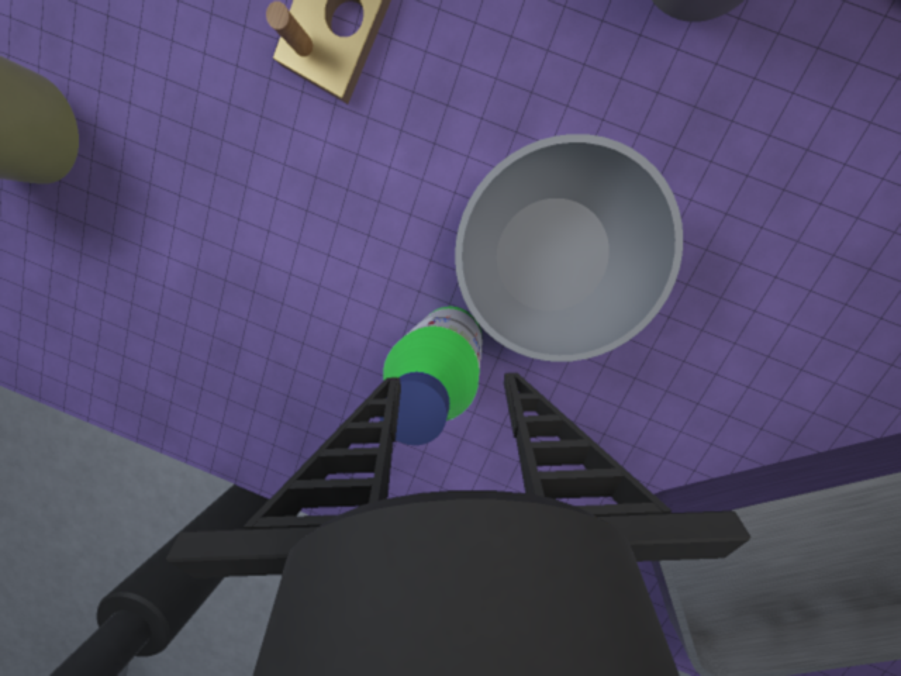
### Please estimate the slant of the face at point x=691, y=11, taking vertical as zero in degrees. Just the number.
4

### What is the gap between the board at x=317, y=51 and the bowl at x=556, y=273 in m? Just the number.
0.131

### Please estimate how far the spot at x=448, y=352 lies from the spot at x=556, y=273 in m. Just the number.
0.140

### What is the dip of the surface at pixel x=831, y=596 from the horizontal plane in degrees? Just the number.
0

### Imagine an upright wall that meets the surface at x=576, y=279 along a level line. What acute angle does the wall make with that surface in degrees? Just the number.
90

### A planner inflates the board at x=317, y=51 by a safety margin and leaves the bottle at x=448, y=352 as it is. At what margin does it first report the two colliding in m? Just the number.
0.171

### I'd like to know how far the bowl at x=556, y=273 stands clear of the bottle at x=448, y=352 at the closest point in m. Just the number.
0.007

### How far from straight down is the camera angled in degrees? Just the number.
14

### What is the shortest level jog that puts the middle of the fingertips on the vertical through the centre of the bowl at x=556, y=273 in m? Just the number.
0.073

